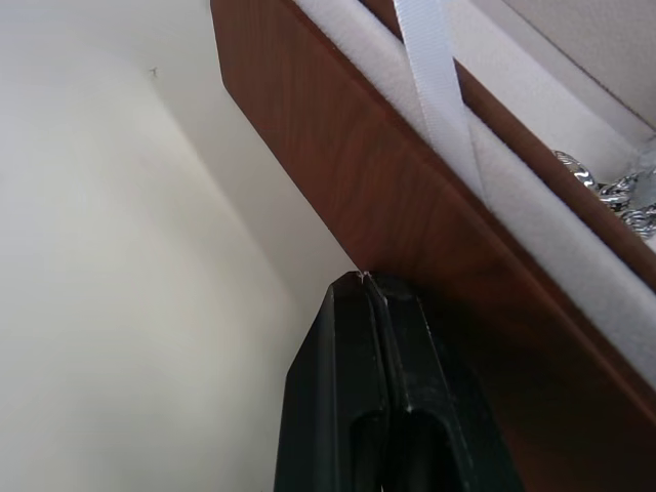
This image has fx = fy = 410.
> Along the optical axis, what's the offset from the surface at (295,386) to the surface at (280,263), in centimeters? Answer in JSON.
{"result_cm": 4.9}
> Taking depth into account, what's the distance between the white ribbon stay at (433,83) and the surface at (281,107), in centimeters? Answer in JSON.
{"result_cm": 4.7}
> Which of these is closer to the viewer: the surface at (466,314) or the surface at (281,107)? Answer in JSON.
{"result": "surface at (466,314)"}
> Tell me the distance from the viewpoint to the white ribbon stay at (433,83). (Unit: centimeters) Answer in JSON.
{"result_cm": 6.0}
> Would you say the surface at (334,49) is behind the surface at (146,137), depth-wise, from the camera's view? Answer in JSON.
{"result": false}
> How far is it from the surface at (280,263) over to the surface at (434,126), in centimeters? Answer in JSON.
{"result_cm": 6.2}
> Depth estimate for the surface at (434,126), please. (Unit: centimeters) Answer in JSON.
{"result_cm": 6.2}
